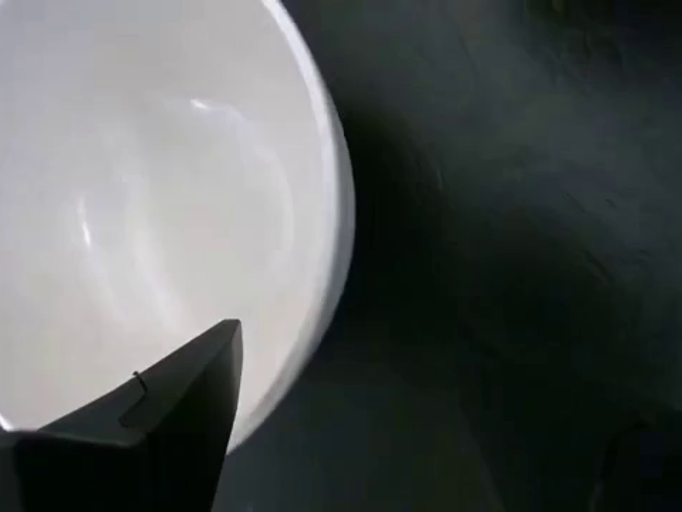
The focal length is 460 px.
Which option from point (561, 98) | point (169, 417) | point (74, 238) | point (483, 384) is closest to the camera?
point (169, 417)

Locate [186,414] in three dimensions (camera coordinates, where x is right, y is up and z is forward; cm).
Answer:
(-2.3, -2.4, 6.7)

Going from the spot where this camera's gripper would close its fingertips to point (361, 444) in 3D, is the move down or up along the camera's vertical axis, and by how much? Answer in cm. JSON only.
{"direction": "down", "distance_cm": 5.2}

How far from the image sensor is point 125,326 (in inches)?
6.69

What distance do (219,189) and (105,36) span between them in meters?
0.062

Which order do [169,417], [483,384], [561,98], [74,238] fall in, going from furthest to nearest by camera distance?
1. [74,238]
2. [561,98]
3. [483,384]
4. [169,417]

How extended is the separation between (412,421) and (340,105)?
0.387 ft

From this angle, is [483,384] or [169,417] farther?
[483,384]

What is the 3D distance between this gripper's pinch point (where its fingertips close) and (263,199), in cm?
7.3

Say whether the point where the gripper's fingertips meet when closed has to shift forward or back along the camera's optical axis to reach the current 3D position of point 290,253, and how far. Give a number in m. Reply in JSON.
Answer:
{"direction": "forward", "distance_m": 0.051}

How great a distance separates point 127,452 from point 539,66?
154 mm

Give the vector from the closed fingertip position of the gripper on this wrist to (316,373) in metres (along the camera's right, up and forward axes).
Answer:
(-0.011, -0.027, 0.071)

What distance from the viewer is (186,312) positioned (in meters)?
0.174

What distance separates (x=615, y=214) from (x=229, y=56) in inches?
4.95

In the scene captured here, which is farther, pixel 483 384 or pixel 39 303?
pixel 39 303

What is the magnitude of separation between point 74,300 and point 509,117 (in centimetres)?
16.6

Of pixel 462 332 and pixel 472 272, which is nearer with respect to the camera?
pixel 462 332

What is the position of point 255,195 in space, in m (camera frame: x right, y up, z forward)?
(-0.031, 0.022, 0.165)

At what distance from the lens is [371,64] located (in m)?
0.168

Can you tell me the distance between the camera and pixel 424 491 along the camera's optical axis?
0.167 meters

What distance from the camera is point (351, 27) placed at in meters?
0.170

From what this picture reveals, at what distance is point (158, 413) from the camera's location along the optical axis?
0.060 metres

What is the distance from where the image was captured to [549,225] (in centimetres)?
15.0

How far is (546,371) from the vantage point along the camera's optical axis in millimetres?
79

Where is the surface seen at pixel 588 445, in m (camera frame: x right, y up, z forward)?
(0.033, -0.025, 0.065)

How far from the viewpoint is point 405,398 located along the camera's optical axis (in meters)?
0.168
